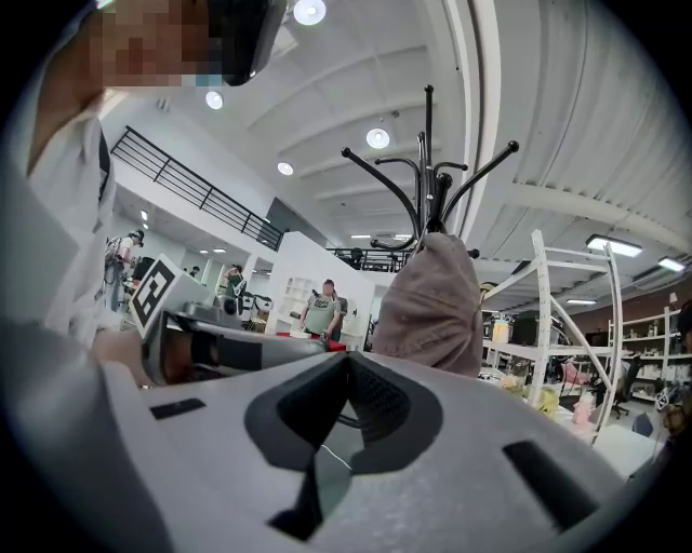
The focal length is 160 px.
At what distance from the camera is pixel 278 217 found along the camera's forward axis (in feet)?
19.958

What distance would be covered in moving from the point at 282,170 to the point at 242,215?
6.528ft

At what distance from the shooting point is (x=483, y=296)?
1.280m

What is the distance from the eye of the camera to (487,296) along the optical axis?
47.65 inches

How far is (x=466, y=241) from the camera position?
6.158 feet

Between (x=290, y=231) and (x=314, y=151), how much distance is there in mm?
3280

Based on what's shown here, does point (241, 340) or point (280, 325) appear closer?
point (241, 340)

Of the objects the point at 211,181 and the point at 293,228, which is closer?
the point at 211,181

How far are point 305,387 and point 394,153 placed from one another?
555.5 cm

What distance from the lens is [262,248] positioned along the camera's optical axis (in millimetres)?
5421

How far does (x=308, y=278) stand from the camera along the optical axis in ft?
15.503

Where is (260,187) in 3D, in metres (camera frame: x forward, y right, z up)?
(5.186, -3.152, 3.096)

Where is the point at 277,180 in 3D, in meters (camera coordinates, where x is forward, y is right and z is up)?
(5.431, -2.596, 3.435)

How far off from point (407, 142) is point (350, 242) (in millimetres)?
4623

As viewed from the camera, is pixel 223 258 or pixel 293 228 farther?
pixel 293 228

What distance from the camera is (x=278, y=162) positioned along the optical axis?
4949 mm

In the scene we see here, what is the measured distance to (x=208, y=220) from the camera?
374.5 cm

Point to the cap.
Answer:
(434, 304)
